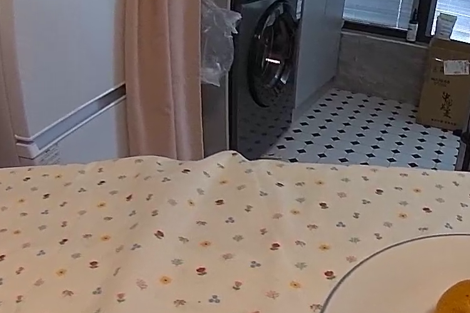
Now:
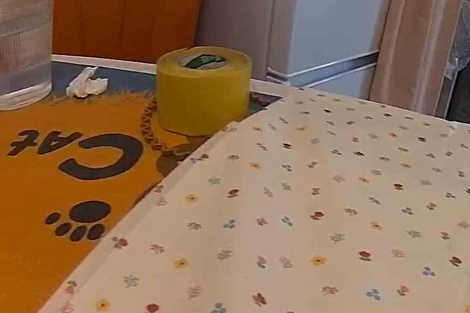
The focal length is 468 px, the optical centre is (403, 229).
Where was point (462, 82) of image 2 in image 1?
[237, 83]
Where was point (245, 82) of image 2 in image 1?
out of view
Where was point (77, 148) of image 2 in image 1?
out of view
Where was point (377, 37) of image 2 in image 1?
[119, 68]
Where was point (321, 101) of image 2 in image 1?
out of view
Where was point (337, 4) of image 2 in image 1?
[63, 53]
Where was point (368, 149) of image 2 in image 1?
out of view
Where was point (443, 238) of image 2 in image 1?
[16, 302]
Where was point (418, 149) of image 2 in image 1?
[36, 208]
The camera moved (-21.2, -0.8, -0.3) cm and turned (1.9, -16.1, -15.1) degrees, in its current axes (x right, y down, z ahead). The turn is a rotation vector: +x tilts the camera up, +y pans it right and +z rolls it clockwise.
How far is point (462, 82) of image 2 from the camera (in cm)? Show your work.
In image 1: (237, 83)
Lens distortion: too large to triangulate
Depth ≈ 154.4 cm
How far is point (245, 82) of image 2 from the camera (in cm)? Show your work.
In image 1: out of view, so can't triangulate
Depth ≈ 34.2 cm
